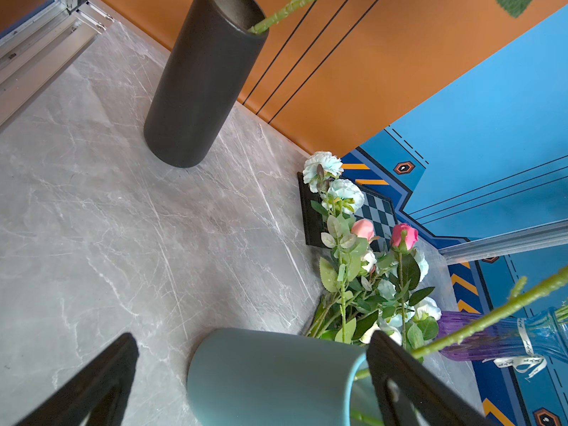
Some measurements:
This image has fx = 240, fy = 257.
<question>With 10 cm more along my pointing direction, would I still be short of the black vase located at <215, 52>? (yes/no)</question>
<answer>yes</answer>
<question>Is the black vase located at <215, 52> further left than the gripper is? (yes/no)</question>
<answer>yes</answer>
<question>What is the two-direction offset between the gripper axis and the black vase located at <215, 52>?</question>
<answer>3.8 cm to the left, 11.0 cm up</answer>
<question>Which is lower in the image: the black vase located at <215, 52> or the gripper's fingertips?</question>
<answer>the gripper's fingertips</answer>
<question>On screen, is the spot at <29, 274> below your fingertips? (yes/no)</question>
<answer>no</answer>
